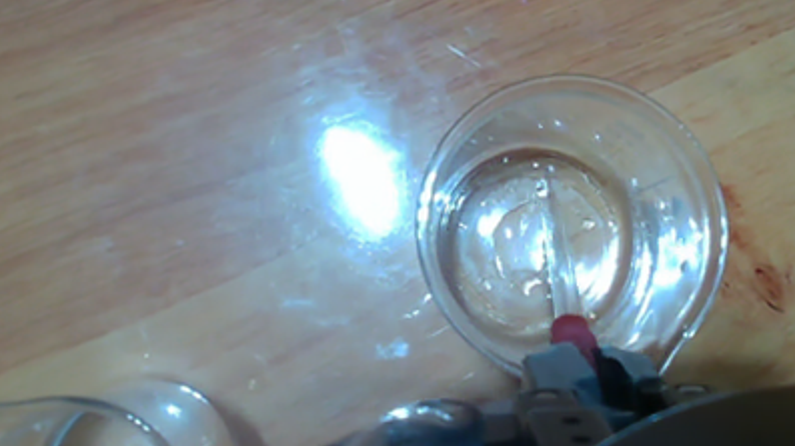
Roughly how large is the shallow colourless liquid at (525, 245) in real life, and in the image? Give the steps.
Physical size: about 6.9 cm
Opposite edges: (441, 245), (629, 245)
Size in the image = 629 - 441 = 188 px
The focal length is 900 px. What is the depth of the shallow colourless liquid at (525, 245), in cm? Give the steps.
Distance = focal length * physical size / size in the image = 900 * 6.9 / 188 = 33.0 cm
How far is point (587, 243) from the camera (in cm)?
33.2
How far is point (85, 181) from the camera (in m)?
0.34
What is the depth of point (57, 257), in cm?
33.2
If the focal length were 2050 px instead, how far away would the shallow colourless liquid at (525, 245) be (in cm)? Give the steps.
Distance = focal length * physical size / size in the image = 2050 * 6.9 / 188 = 75.2 cm
